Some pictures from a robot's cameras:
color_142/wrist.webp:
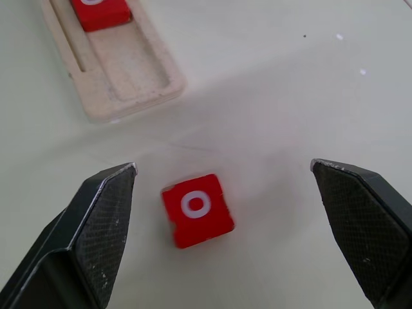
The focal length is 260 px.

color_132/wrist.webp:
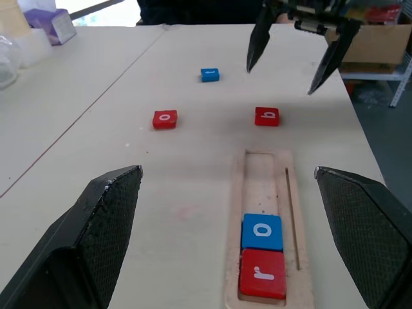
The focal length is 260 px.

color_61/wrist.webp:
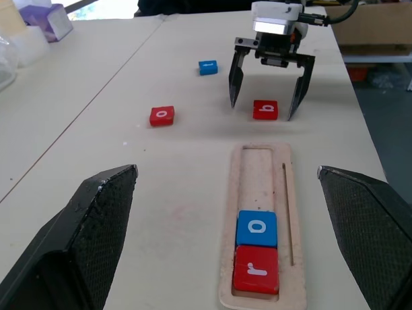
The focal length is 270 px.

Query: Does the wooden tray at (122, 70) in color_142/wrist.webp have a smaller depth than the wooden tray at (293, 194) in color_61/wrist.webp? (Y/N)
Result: Y
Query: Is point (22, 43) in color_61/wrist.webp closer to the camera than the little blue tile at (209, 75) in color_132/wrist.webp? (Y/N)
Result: N
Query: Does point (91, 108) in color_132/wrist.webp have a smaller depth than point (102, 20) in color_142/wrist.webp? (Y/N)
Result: N
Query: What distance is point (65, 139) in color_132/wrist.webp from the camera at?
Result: 12.2 inches
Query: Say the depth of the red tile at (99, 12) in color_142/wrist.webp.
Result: 6.3 inches
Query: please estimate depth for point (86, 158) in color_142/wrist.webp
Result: 5.4 inches
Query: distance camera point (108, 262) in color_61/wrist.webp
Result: 2.9 inches
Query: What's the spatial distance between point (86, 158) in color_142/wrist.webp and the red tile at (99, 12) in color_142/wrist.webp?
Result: 3.8 inches
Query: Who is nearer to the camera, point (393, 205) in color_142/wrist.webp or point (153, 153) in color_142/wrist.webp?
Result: point (393, 205) in color_142/wrist.webp
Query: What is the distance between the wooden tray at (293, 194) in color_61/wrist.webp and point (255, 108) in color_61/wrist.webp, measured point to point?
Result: 5.3 inches
